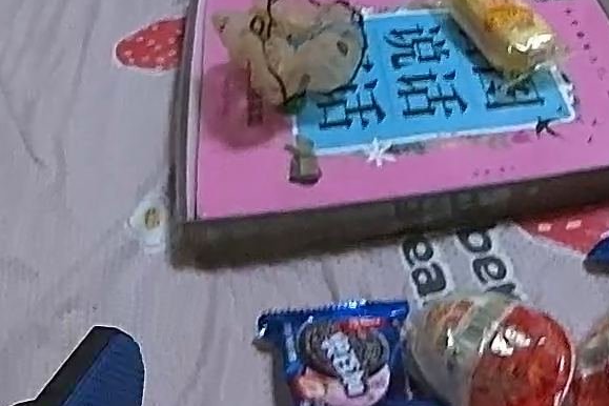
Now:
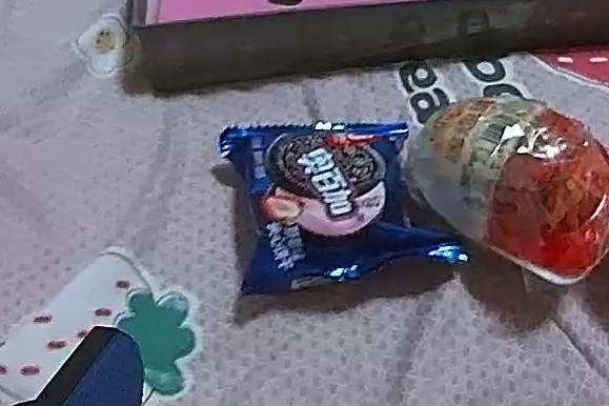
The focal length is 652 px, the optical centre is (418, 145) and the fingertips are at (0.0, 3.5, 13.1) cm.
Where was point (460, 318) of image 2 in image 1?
out of view
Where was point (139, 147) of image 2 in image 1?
[191, 323]
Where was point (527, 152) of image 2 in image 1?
[496, 350]
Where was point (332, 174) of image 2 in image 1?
[349, 356]
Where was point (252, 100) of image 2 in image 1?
[281, 276]
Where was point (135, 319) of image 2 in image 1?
out of view
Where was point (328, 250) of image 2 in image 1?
out of view
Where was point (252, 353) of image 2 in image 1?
out of view
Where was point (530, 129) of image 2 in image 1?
[499, 331]
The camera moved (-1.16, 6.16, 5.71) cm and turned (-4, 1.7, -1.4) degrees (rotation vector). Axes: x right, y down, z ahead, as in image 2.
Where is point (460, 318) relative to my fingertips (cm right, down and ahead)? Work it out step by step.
In image 1: out of view, so can't triangulate
Estimated depth ≈ 20.7 cm
Right of the camera = (x − centre x) × depth / focal length = (460 − 418) × 20.7 / 652 = 1.3 cm
Down from the camera = (y − centre y) × depth / focal length = (318 − 145) × 20.7 / 652 = 5.5 cm
From the fingertips = (right, down, depth) − fingertips = (1.3, 5.5, 20.7) − (0.0, 3.5, 13.1) = (1.3, 2.0, 7.6) cm
If I closed now, would that point be between the fingertips? no
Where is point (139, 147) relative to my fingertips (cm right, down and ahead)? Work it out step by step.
In image 1: (191, 323)
Lens distortion: too large to triangulate
Estimated depth ≈ 24.2 cm
Right of the camera ≈ -11.1 cm
Down from the camera ≈ 0.1 cm
From the fingertips = (right, down, depth) − fingertips = (-11.1, 0.1, 24.2) − (0.0, 3.5, 13.1) = (-11.1, -3.4, 11.1) cm
If I closed now, would that point be between the fingertips? no
